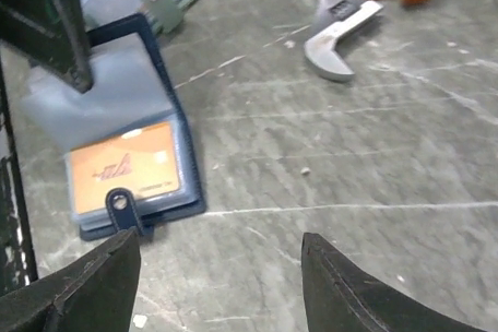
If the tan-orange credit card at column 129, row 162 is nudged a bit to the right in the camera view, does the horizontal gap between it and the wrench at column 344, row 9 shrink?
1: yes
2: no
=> 1
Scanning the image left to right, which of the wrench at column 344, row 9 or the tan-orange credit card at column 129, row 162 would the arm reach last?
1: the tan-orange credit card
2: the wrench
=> 2
